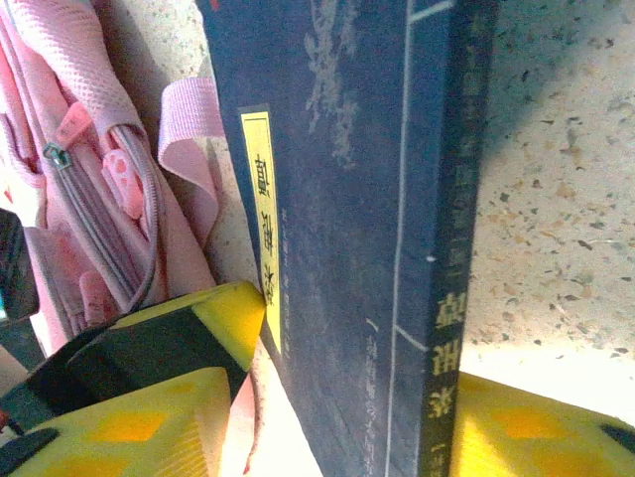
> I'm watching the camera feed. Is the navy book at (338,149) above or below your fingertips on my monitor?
Above.
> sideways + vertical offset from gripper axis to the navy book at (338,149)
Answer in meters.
Right by 0.002 meters; up by 0.055 meters.
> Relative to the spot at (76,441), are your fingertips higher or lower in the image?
Higher.
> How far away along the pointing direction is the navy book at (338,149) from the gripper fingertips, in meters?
0.006 meters.
